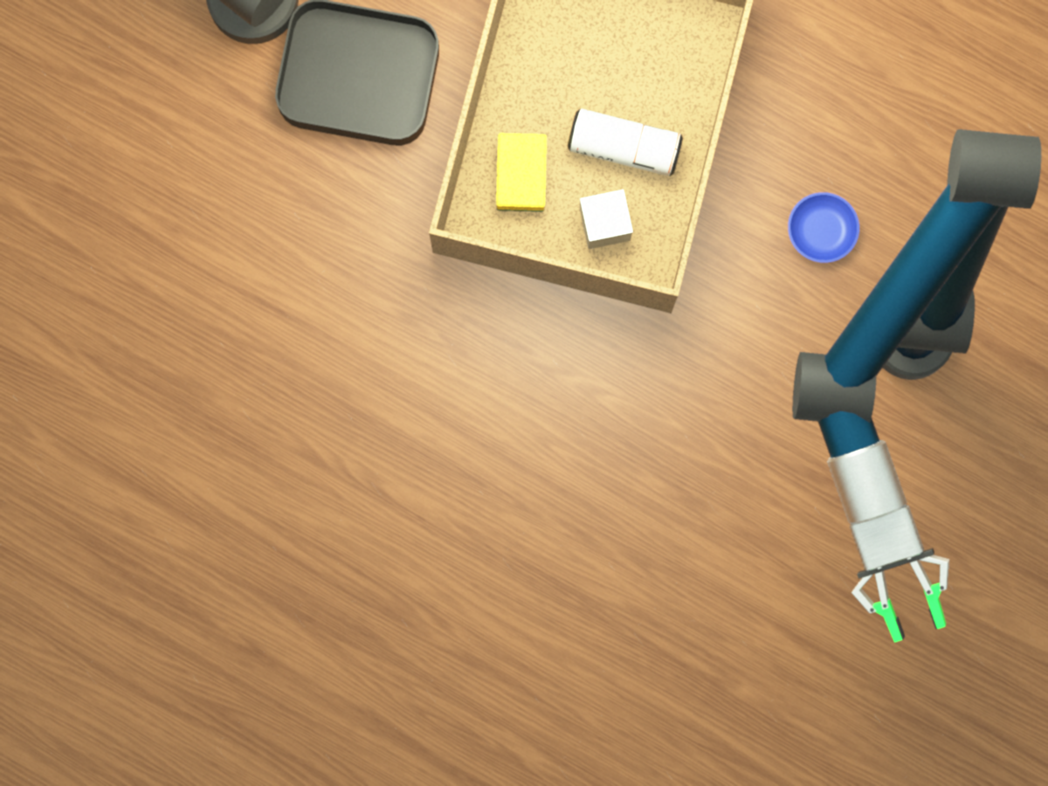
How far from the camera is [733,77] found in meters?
2.808

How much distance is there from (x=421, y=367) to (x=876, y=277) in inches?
22.24

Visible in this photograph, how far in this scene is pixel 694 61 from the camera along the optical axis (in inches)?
115.37

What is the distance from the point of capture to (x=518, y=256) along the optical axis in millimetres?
2782

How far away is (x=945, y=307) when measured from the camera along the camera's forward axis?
2.644 m

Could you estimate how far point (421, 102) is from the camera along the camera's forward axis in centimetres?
292.2

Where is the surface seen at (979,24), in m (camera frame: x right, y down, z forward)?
(0.563, -0.455, 2.941)

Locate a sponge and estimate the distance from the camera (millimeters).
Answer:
(521, 172), 2880 millimeters

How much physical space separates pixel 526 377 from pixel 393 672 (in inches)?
15.31

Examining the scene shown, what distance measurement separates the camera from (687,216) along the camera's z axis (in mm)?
2904

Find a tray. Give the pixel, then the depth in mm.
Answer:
(357,72), 2928 mm

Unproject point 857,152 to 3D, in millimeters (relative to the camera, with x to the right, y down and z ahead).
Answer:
(409, -295, 2919)

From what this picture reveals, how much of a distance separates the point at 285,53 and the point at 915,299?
0.869 m

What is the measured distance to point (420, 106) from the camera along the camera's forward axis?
2.922m

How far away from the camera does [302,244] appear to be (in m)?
2.901

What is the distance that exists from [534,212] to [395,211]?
0.557 ft
